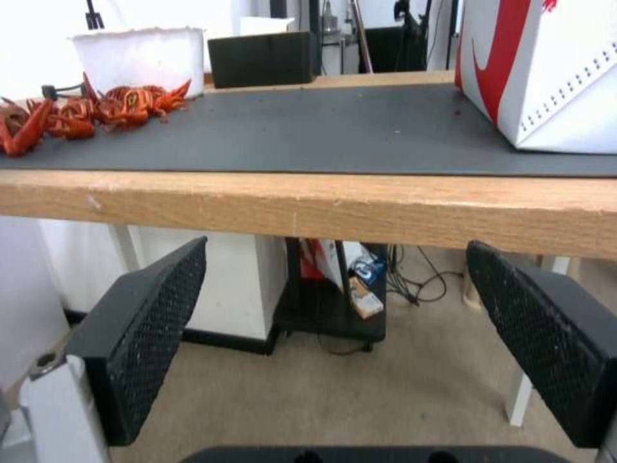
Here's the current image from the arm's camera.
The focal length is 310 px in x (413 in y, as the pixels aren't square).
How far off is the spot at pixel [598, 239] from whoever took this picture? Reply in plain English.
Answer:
Depth: 14.7cm.
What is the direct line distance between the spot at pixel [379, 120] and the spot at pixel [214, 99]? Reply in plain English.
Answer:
Just about 33.5cm.
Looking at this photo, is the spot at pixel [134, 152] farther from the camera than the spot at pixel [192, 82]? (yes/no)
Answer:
No
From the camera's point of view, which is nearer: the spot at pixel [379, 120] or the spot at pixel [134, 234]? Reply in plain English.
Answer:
Should be the spot at pixel [379, 120].
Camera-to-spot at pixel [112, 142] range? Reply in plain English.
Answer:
About 33.8cm.
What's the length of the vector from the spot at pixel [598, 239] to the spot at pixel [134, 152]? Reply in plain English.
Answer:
Around 34.3cm.
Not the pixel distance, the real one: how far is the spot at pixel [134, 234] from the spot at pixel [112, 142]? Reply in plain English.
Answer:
roughly 94.8cm
